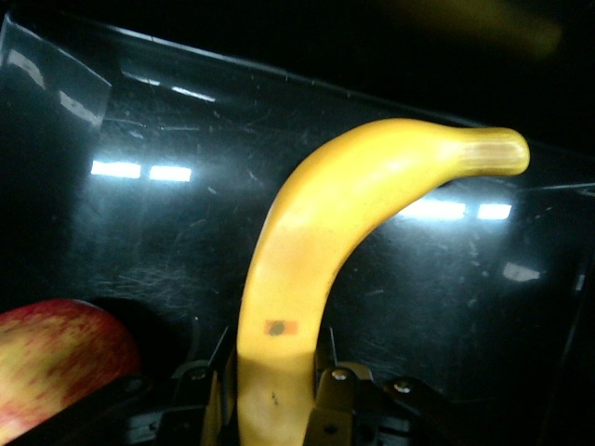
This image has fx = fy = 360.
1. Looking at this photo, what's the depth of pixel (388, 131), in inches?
Pixel (388, 131) sits about 5.1 inches away.
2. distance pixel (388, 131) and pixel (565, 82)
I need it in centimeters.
Roughly 5.8 centimeters.
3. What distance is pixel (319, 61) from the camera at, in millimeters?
Pixel (319, 61) sits about 148 millimeters away.
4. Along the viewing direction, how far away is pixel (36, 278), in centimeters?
Around 17.1 centimeters.
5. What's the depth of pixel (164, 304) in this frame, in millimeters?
Depth: 169 millimeters.
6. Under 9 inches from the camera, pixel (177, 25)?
Yes
